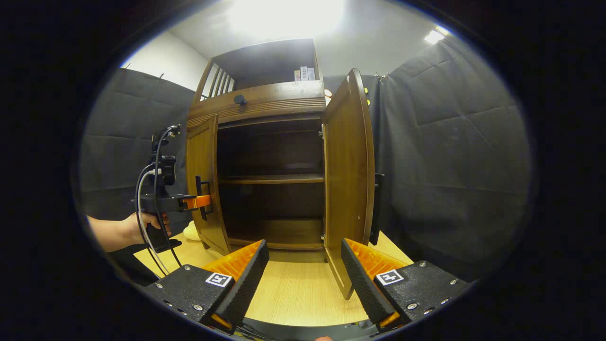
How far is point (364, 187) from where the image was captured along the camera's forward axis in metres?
0.19

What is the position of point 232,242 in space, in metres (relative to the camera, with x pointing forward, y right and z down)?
(0.515, -0.293, 0.318)

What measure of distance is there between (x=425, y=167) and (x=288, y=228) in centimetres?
79.0

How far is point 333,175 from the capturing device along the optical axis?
14.67 inches

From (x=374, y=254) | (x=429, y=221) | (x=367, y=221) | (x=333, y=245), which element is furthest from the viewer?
(x=429, y=221)

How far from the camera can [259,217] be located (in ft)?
2.82

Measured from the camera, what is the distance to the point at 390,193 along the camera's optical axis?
2.850 feet

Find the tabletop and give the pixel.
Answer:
(293, 294)

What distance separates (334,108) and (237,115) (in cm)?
34.0

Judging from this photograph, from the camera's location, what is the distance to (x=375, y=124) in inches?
41.54

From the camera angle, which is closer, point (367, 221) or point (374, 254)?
point (374, 254)

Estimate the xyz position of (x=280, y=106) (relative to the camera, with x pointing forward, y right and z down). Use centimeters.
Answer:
(44.8, -7.9, -24.8)

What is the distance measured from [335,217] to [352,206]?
13.4 centimetres

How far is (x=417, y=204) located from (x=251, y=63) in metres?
1.32

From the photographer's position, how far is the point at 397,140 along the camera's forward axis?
0.83 meters

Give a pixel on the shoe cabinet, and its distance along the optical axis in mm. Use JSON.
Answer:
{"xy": [270, 156], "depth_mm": 824}

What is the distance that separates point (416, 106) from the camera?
2.098 ft

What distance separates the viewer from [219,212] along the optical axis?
33.4cm

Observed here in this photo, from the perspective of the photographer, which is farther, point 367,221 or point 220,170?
point 220,170
